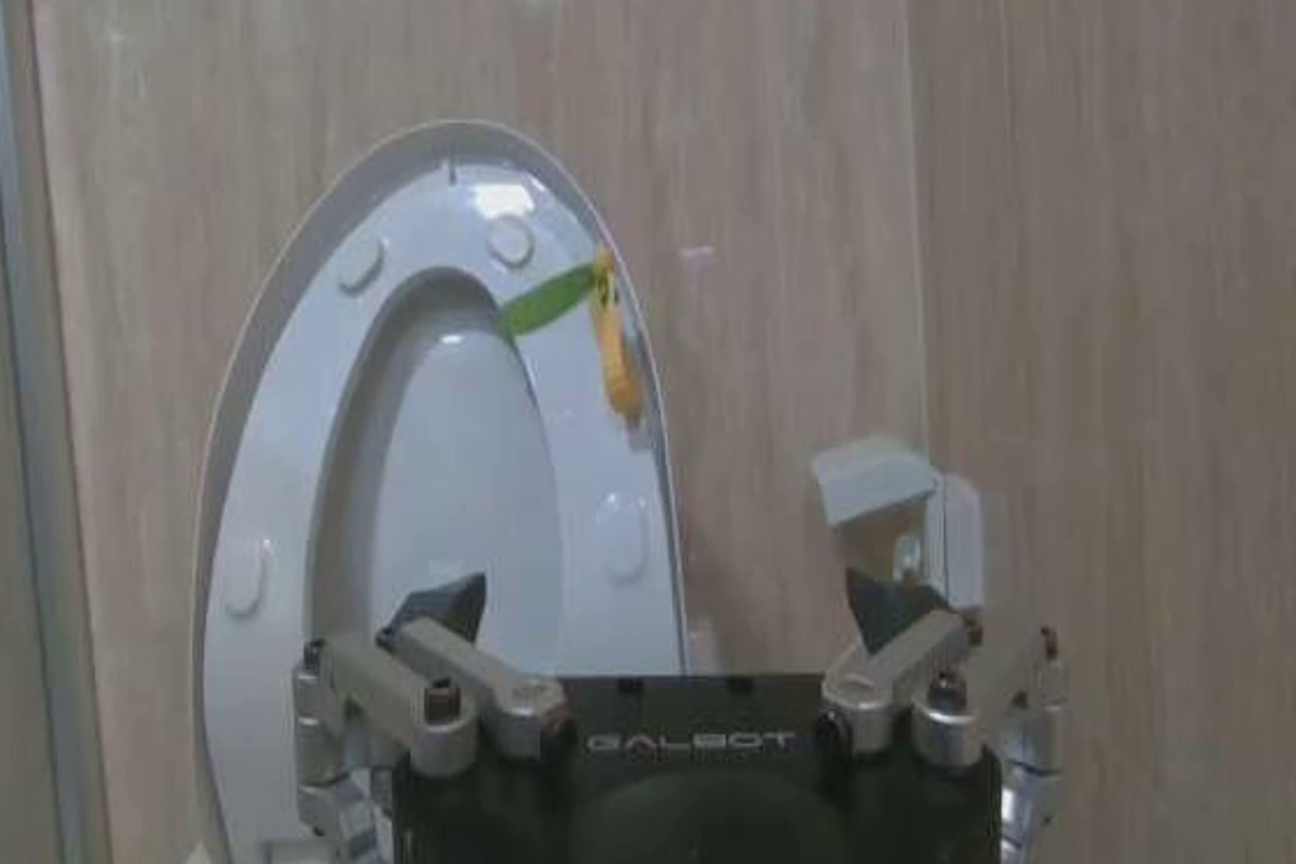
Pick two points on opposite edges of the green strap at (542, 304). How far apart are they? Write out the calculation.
Real span ≈ 7.8 cm
Opposite edges: (507, 325), (595, 274)
Apparent span = √((595 − 507)² + (325 − 274)²) = 102 px
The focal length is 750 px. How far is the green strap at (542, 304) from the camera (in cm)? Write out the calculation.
Distance from the camera = focal length × real span ÷ apparent span = 750 × 7.8 ÷ 102 = 57.4 cm
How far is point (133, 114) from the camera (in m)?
0.936
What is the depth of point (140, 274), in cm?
93.4
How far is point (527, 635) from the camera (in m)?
0.614
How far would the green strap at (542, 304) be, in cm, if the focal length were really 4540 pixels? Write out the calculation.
Distance from the camera = focal length × real span ÷ apparent span = 4540 × 7.8 ÷ 102 = 347.2 cm
